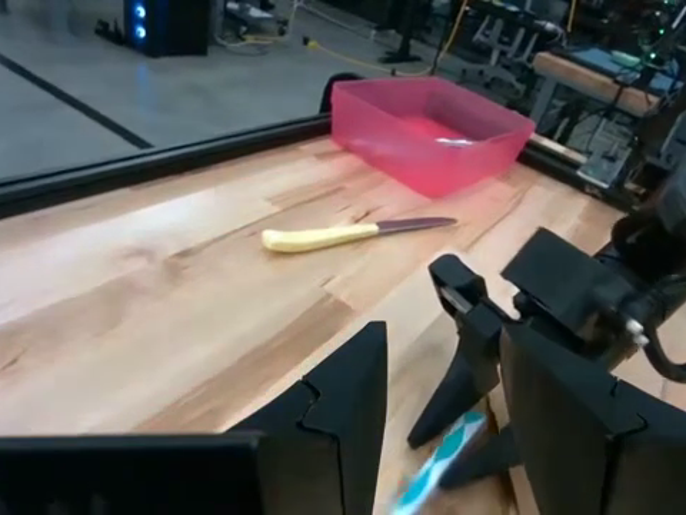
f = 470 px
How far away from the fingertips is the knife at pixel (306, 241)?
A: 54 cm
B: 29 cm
B
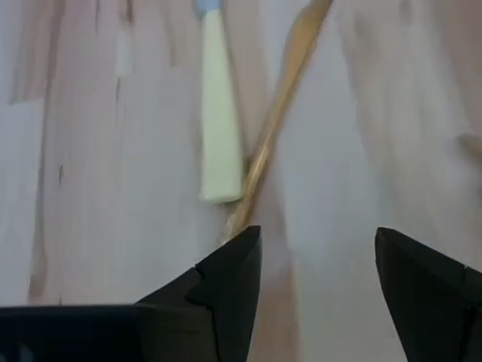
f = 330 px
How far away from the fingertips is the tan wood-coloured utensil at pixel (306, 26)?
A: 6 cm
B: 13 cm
B
